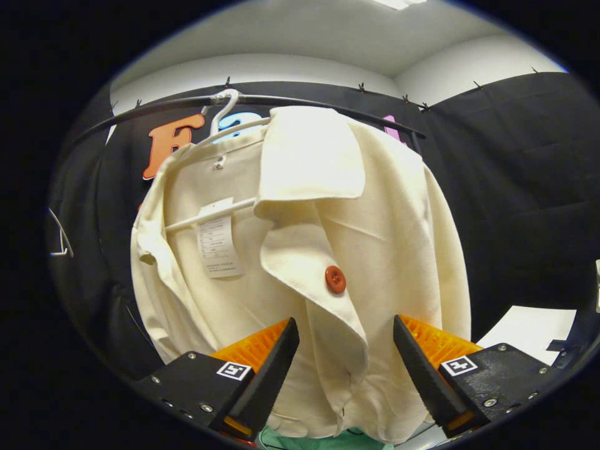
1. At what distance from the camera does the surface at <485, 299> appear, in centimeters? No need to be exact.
About 78 centimeters.
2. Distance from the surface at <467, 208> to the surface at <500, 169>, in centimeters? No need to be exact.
About 39 centimeters.
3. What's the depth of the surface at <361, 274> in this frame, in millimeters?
About 135 millimeters.
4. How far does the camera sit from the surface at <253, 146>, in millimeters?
About 209 millimeters.
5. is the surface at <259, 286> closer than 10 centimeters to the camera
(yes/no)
No.
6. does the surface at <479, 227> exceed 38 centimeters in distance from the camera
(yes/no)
Yes.
